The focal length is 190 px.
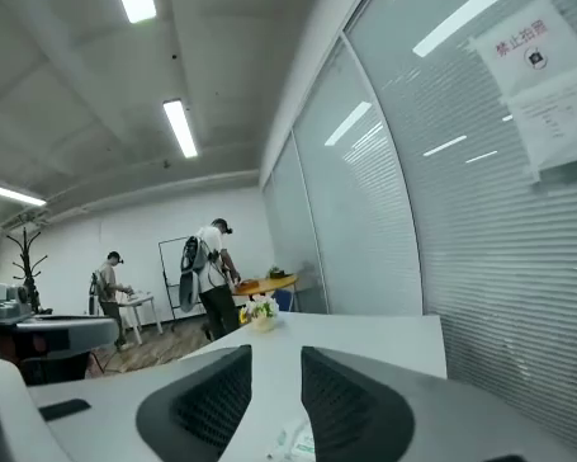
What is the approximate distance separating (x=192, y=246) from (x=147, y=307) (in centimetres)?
275.7

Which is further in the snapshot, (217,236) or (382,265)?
(217,236)

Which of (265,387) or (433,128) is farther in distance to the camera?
(433,128)

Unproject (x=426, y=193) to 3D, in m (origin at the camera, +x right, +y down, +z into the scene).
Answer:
(0.605, -0.177, 0.754)

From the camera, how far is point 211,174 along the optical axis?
3.948m

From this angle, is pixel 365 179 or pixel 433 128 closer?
pixel 433 128

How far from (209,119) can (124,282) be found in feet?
12.896

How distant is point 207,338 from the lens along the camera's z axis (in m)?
2.670

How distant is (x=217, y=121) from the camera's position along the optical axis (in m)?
3.366

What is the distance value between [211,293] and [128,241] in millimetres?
3215

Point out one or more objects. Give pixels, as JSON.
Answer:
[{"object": "pack", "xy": [296, 451]}]

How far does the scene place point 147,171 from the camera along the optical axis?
3.706 meters

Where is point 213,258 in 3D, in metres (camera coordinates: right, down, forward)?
(-0.892, 0.314, 2.163)

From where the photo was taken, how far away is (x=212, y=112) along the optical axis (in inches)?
122.30

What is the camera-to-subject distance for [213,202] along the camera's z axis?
13.744 feet

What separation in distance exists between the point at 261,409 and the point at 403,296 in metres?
0.913

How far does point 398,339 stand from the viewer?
0.613m

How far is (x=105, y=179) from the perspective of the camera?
132.30 inches
